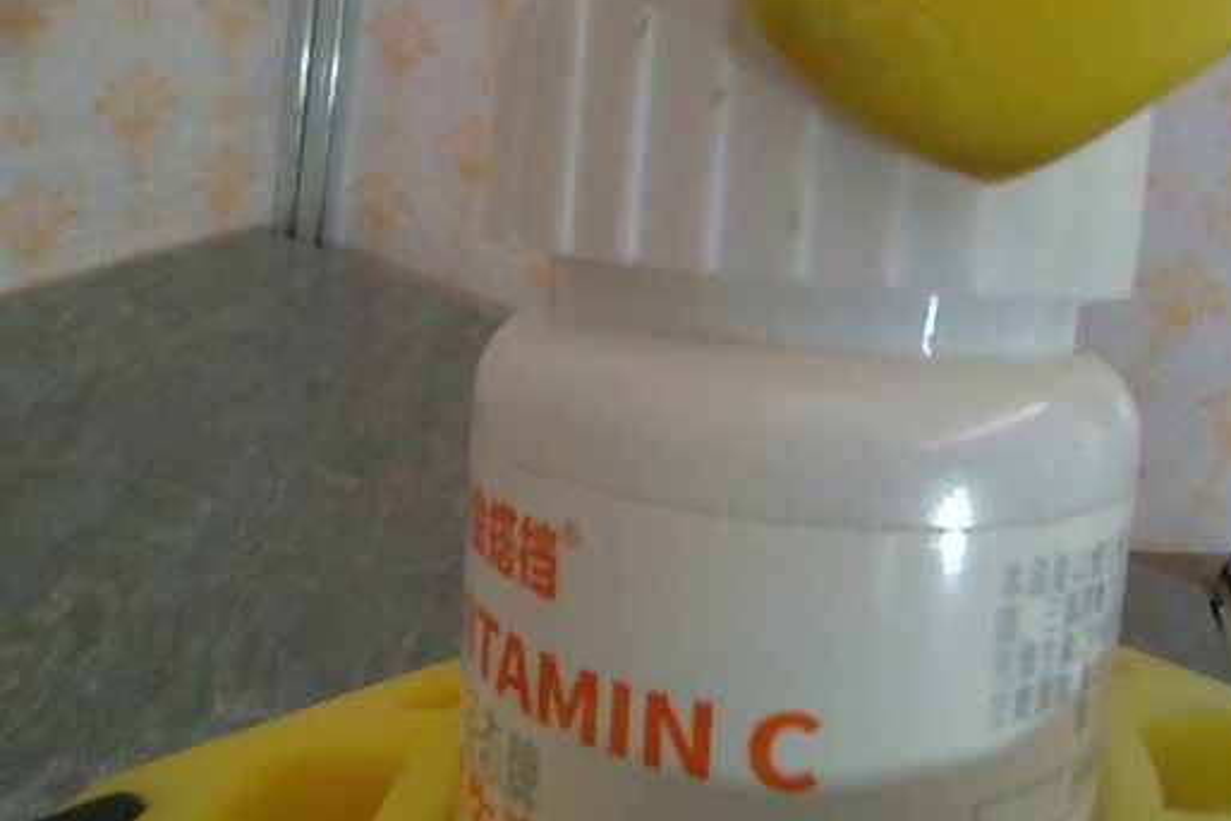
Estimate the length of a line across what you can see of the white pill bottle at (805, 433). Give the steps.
Actual size ≈ 4.4 cm
Edges: (472, 420), (1135, 446)
Apparent size = √((1135 - 472)² + (446 - 420)²) = 664 px
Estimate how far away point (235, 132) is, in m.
0.66
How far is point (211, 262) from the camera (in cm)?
62.4
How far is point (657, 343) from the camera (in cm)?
5.7
